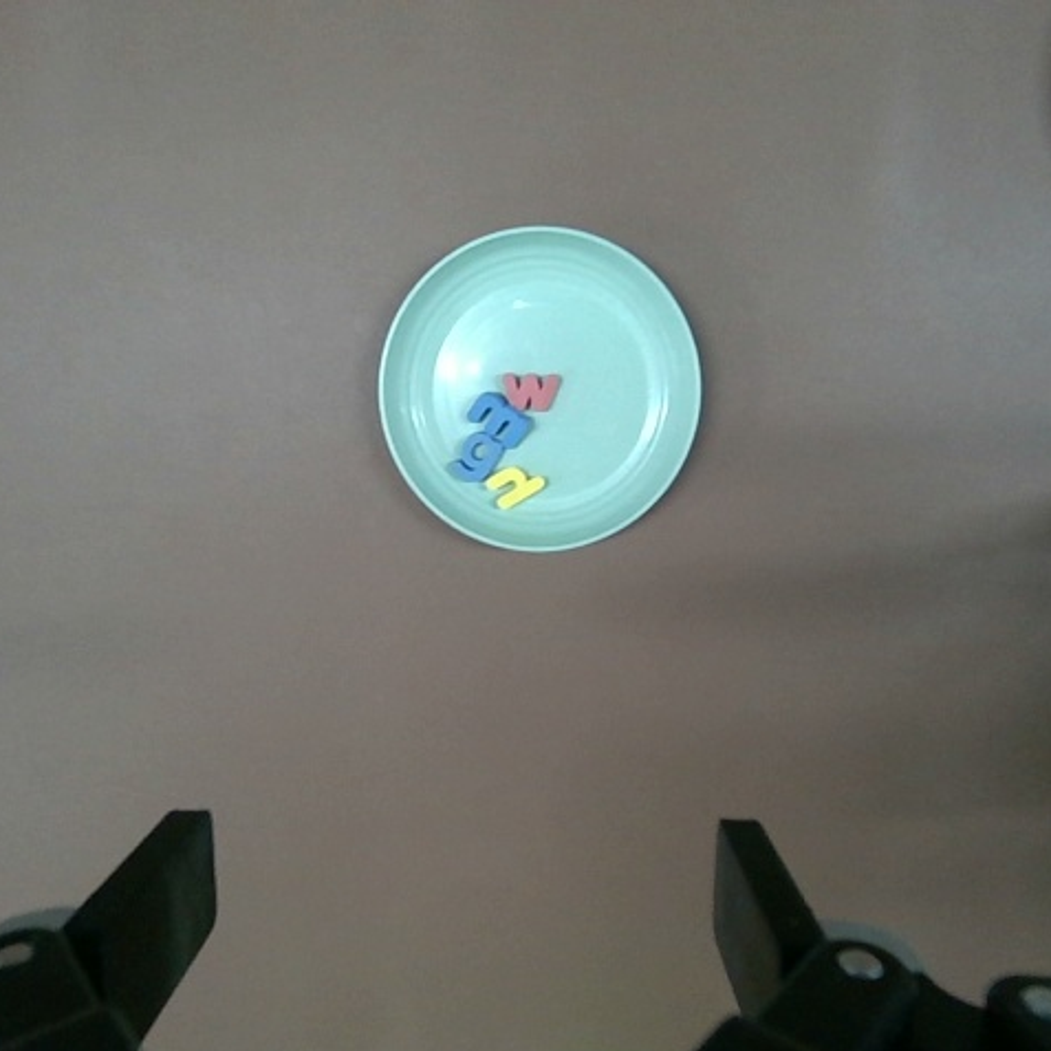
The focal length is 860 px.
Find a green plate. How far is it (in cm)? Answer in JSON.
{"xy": [633, 311], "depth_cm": 53.2}
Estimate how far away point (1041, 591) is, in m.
0.568
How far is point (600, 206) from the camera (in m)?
0.533
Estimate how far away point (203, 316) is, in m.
0.550
